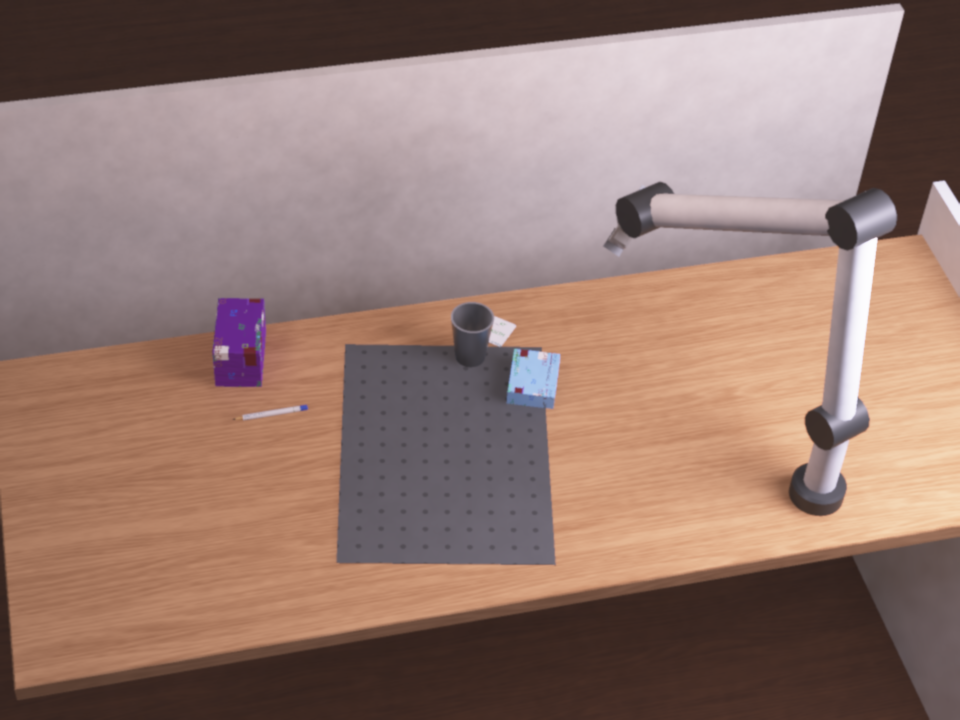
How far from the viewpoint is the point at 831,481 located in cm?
253.9

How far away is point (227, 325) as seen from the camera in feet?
8.775

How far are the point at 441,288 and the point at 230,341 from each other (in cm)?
63.4

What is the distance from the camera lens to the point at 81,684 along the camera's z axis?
7.687 feet

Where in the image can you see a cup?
(471, 332)

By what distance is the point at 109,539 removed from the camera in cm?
248.6

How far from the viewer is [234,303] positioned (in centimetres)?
270.7

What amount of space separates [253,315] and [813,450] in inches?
33.30

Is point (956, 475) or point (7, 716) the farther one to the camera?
point (7, 716)

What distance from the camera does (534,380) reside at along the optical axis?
8.823ft

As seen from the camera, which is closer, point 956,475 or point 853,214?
point 853,214

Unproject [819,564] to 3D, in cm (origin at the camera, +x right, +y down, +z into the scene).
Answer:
(65.5, 39.4, 347.2)

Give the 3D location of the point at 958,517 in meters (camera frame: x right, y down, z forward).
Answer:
(0.686, 0.226, 2.582)

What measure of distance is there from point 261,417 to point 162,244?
470 mm

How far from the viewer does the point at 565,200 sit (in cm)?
311.9

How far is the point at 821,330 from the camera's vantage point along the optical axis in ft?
9.285

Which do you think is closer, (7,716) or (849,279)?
(849,279)

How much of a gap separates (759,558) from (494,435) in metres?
0.426
